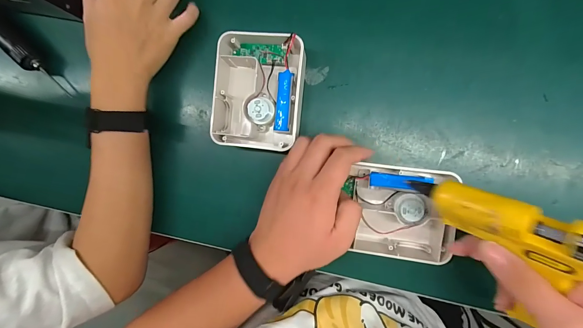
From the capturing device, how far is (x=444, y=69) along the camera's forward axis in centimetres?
32.7

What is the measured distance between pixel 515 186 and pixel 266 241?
11.17 inches

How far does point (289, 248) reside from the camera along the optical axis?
0.281 metres

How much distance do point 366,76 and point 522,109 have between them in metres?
0.176

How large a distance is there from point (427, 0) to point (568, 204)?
0.288m

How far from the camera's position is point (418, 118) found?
33.6 cm

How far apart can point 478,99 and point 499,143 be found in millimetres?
56

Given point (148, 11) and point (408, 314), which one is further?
point (408, 314)

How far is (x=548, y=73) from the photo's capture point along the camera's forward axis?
1.032 ft

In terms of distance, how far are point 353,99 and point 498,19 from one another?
0.572 ft

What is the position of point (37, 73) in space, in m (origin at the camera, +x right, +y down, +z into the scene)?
(-0.354, -0.126, 0.401)

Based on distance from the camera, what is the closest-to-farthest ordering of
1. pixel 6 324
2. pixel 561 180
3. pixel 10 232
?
1. pixel 6 324
2. pixel 561 180
3. pixel 10 232

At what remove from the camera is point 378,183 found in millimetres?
318

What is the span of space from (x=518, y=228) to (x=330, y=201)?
5.69 inches

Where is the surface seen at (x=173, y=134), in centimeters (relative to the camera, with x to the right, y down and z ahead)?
(-16.0, -4.0, 38.9)

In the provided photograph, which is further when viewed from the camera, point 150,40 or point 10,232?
point 10,232

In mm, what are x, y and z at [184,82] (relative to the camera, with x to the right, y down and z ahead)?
(-144, -109, 385)

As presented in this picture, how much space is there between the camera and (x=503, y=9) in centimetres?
31.4

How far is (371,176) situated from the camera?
318mm

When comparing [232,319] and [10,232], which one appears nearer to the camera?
[232,319]

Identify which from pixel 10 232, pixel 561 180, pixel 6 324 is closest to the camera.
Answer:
pixel 6 324

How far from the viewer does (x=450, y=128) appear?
33.2cm

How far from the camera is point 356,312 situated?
13.28 inches
